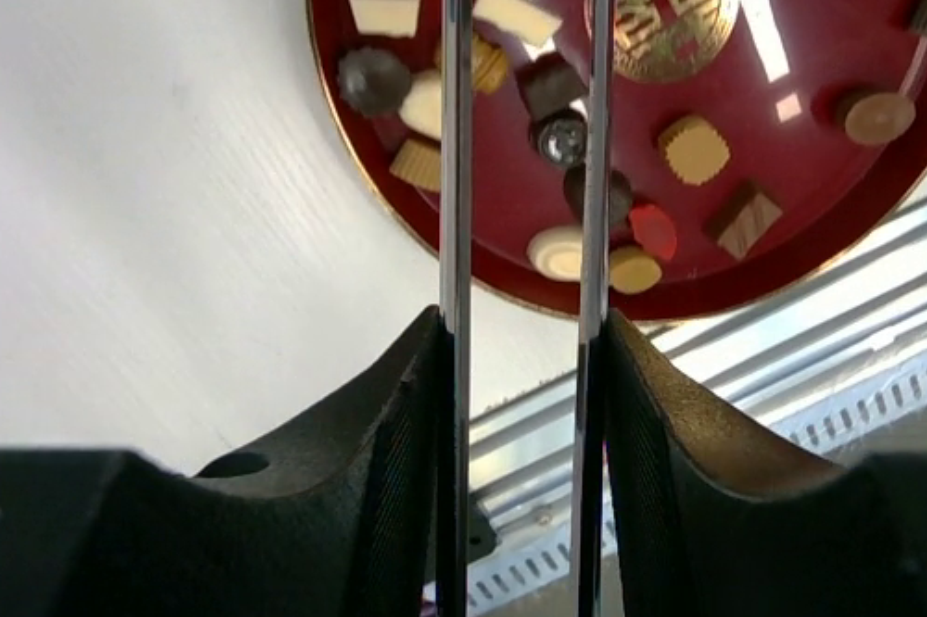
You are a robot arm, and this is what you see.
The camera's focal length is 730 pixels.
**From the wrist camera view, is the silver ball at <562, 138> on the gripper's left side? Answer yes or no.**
No.

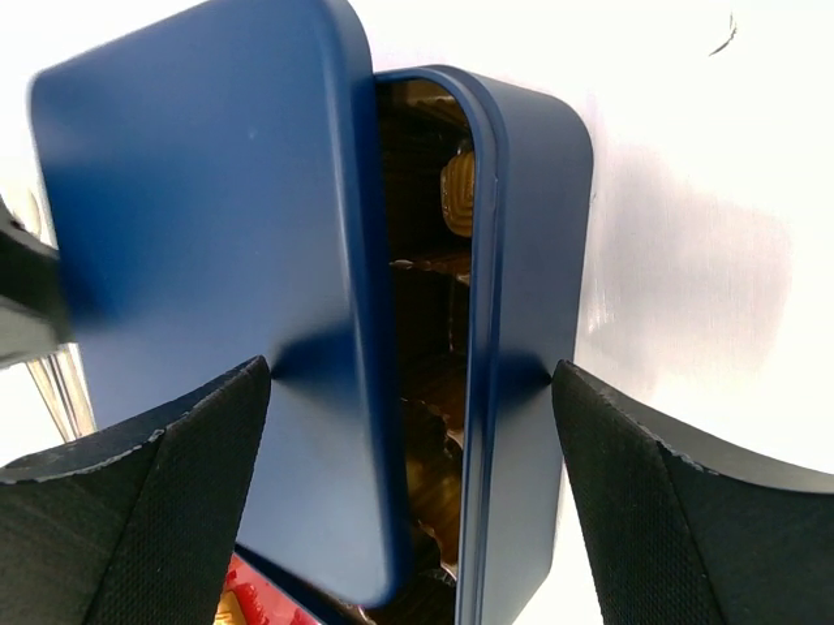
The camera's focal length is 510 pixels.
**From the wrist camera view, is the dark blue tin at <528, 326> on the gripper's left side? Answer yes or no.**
No.

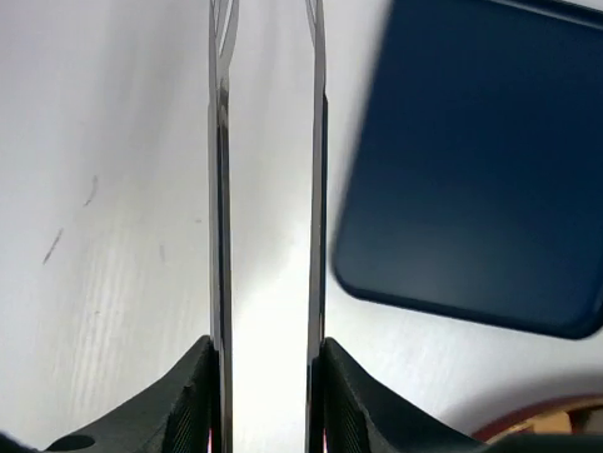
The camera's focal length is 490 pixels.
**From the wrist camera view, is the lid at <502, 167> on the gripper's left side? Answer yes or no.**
No.

